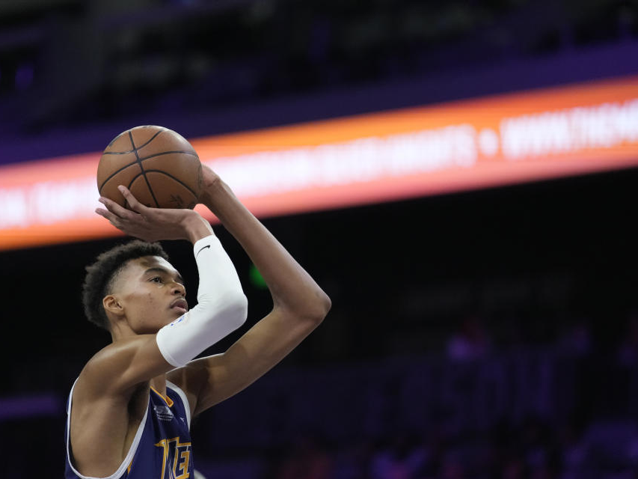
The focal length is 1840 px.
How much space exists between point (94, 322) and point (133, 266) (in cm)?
35

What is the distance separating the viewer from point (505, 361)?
50.5 ft

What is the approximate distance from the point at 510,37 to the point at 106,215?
50.5 feet

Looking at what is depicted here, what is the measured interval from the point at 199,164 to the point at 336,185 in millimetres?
11754

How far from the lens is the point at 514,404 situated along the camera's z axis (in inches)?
600

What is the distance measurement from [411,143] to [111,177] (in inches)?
453

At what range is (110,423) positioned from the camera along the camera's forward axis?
5.06 meters

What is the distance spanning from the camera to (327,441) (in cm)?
1642

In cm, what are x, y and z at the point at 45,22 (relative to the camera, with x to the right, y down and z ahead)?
(-414, -329, 2789)

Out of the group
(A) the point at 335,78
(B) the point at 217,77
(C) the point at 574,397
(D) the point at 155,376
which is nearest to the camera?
(D) the point at 155,376

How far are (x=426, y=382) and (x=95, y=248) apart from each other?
17.5ft

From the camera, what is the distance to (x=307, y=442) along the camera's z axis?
15892 millimetres

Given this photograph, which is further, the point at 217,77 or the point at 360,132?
the point at 217,77

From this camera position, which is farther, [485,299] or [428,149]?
[485,299]

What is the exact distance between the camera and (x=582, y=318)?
64.1ft

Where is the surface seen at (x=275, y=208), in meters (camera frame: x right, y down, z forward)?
(-0.42, -0.30, 17.71)

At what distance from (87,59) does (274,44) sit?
335cm

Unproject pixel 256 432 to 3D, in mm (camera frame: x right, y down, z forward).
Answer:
(-584, 1811, 17286)

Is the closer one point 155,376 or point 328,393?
point 155,376

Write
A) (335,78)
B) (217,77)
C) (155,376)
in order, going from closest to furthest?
(155,376) → (335,78) → (217,77)

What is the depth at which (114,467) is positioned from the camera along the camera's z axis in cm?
507

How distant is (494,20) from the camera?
22048 mm

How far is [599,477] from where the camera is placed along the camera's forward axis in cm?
1349
